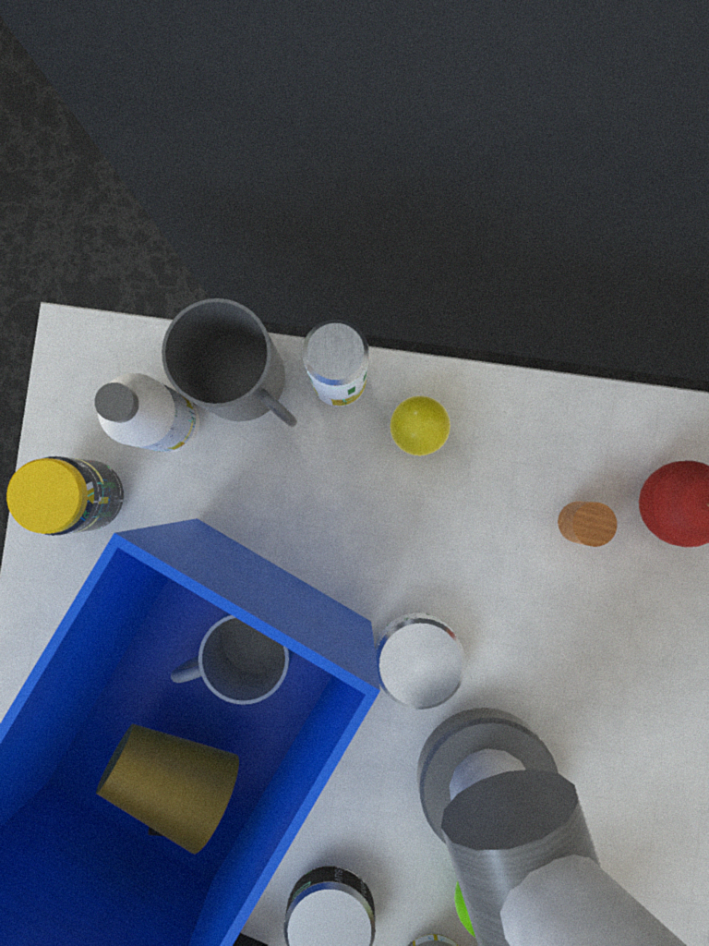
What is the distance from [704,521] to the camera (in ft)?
1.846

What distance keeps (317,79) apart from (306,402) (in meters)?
0.286

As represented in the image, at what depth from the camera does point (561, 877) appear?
0.394 m

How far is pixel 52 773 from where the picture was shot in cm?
62.2

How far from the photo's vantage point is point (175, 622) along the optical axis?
629mm

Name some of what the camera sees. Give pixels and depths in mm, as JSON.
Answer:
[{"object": "jar", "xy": [65, 495], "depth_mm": 539}, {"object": "ball", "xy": [420, 425], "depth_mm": 581}]

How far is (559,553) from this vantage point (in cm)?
63.4

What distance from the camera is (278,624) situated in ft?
1.397

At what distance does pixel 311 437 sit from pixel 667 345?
0.890 m

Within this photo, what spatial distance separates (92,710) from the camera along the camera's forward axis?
0.627 meters

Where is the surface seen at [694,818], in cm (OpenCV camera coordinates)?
(33.3, 33.7, 62.7)

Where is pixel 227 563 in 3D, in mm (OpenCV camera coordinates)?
(-102, 73, 516)

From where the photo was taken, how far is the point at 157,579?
584mm

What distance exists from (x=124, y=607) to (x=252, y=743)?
20.5 centimetres

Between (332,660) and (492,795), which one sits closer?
(332,660)

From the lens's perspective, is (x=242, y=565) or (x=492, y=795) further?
(x=242, y=565)

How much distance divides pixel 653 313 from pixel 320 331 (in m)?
0.766

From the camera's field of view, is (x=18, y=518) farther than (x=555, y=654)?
No
